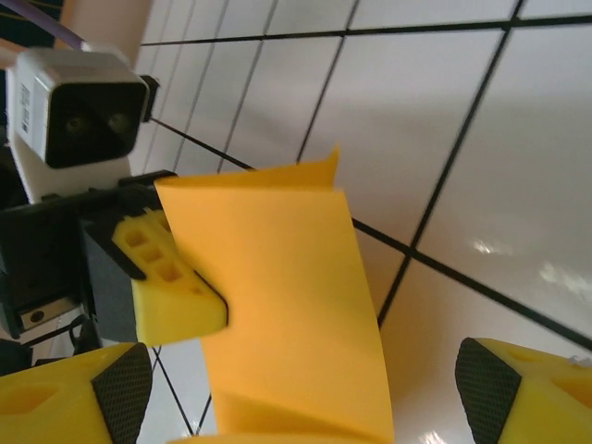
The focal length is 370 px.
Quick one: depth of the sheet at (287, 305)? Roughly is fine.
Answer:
128 millimetres from the camera.
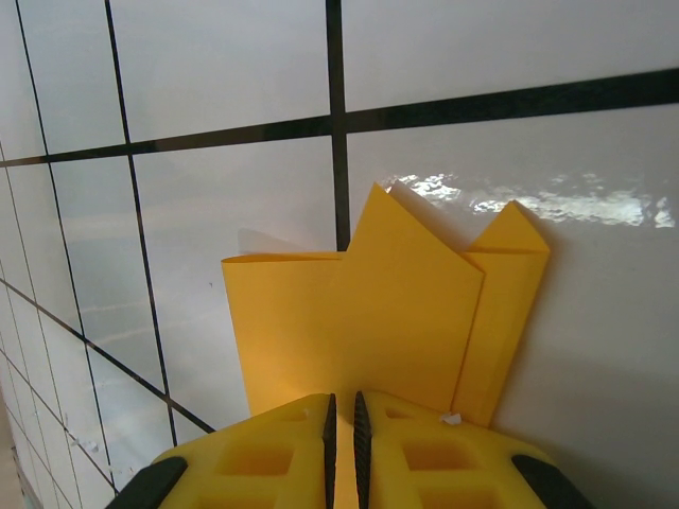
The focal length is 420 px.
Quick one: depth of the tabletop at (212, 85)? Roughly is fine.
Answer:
108 millimetres from the camera.
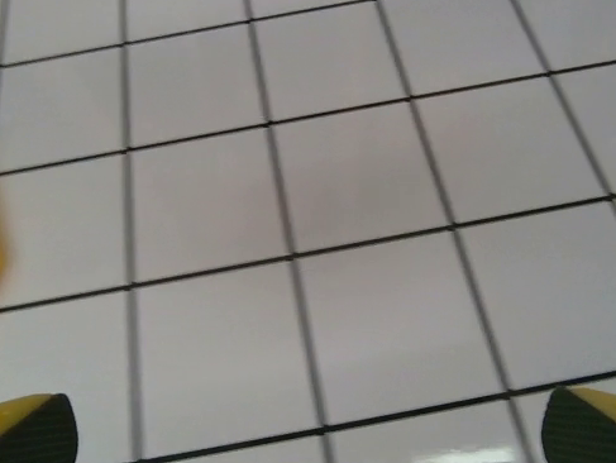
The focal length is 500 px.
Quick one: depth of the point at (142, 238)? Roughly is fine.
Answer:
315 millimetres from the camera.
